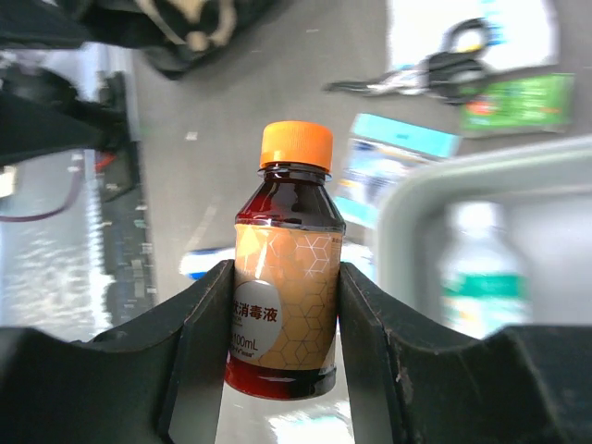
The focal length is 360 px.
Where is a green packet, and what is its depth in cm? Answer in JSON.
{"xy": [524, 105], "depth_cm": 23.9}
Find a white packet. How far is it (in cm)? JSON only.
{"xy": [524, 42], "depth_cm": 24.3}
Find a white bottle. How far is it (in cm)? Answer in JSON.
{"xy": [482, 272], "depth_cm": 21.6}
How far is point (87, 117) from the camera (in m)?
0.483
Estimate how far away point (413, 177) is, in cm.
21.5
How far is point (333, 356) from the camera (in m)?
0.130
